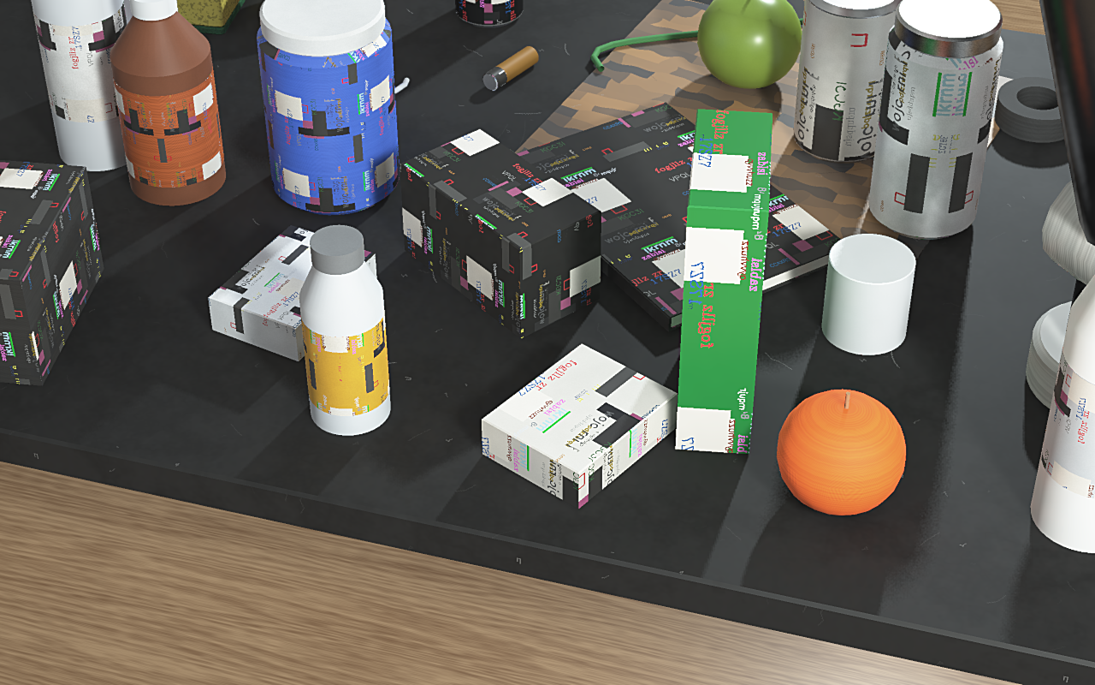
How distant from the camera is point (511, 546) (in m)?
1.110

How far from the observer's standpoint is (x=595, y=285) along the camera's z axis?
1.268m

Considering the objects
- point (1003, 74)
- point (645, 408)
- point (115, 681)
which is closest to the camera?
point (645, 408)

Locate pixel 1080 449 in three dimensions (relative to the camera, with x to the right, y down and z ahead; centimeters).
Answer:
(28.3, 5.7, 105.8)

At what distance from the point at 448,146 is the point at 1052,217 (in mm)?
387

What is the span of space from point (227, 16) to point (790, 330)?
55.3cm

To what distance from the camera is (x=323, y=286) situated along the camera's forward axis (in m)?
1.118

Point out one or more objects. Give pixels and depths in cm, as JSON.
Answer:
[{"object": "bottle", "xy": [168, 106], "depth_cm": 131.3}, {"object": "battery", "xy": [510, 68], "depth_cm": 147.9}]

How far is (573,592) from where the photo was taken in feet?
6.455

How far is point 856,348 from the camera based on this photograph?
1230mm

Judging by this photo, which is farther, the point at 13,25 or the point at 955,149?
the point at 13,25

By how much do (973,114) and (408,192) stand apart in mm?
363

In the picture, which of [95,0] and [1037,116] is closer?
[95,0]

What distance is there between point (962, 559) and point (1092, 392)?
0.123 metres

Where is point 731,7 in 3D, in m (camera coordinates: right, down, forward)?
(0.133, -0.241, 1.435)

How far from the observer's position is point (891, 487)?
109.6 centimetres

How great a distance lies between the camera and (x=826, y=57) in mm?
1346

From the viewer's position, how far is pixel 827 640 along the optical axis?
3.544ft
